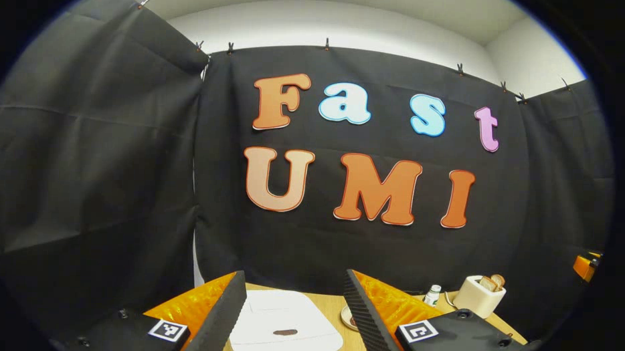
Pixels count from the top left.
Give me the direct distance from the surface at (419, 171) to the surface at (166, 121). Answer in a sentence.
I get 109.2 centimeters.

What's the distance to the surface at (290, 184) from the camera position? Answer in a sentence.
It's roughly 90.4 centimeters from the lens.

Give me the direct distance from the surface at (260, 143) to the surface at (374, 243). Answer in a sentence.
That's roughly 70.7 centimeters.

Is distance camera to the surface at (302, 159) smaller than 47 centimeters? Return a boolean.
False

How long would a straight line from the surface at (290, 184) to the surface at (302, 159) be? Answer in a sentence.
It comes to 13.4 centimeters.

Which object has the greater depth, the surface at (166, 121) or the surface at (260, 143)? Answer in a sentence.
That would be the surface at (260, 143).

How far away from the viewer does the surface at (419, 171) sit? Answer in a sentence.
It's roughly 83.3 centimeters from the lens.

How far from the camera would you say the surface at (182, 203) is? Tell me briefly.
Estimated at 84.7 centimeters.

